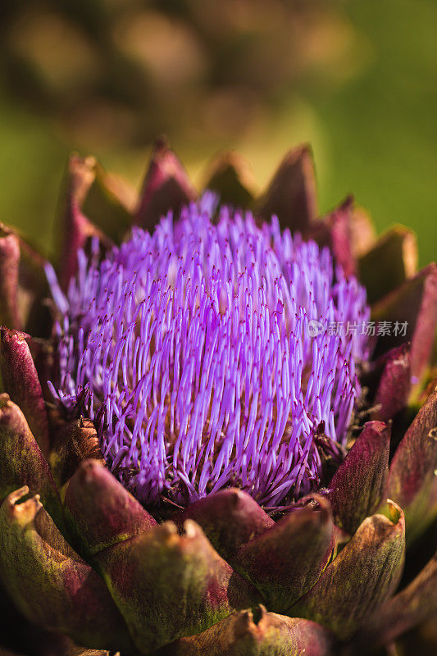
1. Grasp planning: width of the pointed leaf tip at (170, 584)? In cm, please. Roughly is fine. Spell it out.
three centimetres
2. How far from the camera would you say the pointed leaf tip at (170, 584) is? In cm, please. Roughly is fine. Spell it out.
twenty-one centimetres
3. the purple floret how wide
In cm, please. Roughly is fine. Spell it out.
seven centimetres
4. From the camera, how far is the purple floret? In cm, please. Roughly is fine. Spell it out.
twenty-three centimetres
